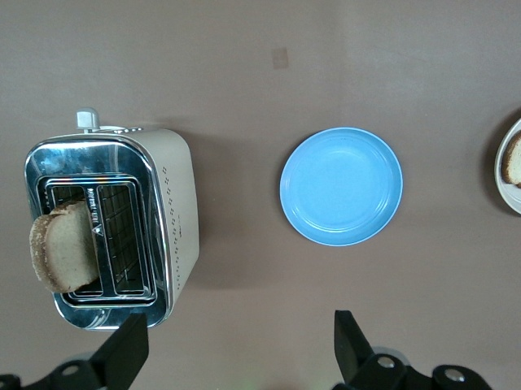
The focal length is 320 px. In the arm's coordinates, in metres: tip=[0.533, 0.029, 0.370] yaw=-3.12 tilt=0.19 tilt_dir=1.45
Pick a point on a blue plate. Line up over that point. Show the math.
Blue plate: at (343, 179)
Where the gripper would land: (262, 173)
Gap right in the picture ≈ 0.134 m
Gap up in the picture ≈ -0.011 m
Picture right, in the arm's axes = (cos(yaw), sin(yaw)) = (cos(-3.12), sin(-3.12)) = (-1.000, -0.022)
Picture up, in the arm's axes = (-sin(yaw), cos(yaw)) = (0.022, -1.000)
Move = gap right × picture right + gap up × picture up = 0.134 × (-1.000, -0.022) + (-0.011) × (0.022, -1.000) = (-0.134, 0.008) m
New position = tip + move = (0.533, 0.029) + (-0.134, 0.008) = (0.399, 0.037) m
Distance to move = √((-0.134)² + 0.008²) = 0.134 m
Lined up before the move (within 0.02 m)? 0.134 ≥ 0.02, so no
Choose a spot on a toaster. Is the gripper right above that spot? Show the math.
Toaster: at (131, 174)
Where the gripper would land: (262, 173)
Gap right in the picture ≈ -0.139 m
Gap up in the picture ≈ 0.037 m
Picture right, in the arm's axes = (cos(yaw), sin(yaw)) = (cos(-3.12), sin(-3.12)) = (-1.000, -0.022)
Picture up, in the arm's axes = (-sin(yaw), cos(yaw)) = (0.022, -1.000)
Move = gap right × picture right + gap up × picture up = -0.139 × (-1.000, -0.022) + 0.037 × (0.022, -1.000) = (0.140, -0.034) m
New position = tip + move = (0.533, 0.029) + (0.140, -0.034) = (0.673, -0.005) m
Distance to move = √(0.140² + (-0.034)²) = 0.144 m
Lined up (within 0.02 m)? 0.144 ≥ 0.02, so no
